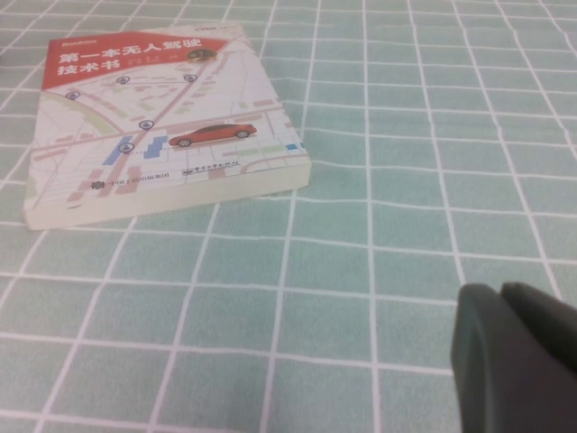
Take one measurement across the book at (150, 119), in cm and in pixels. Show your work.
Actual span ≈ 17.3 cm
Opposite edges: (34, 137), (280, 101)
Span in the image = √((280 - 34)² + (137 - 101)²) = 249 px
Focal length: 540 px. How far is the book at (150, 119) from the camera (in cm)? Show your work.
Distance from the camera = focal length × actual span / span in the image = 540 × 17.3 / 249 = 37.5 cm
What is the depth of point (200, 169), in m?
0.34
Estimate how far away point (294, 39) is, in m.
0.53
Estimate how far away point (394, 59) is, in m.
0.49
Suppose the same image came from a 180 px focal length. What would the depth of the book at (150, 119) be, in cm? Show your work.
Distance from the camera = focal length × actual span / span in the image = 180 × 17.3 / 249 = 12.5 cm
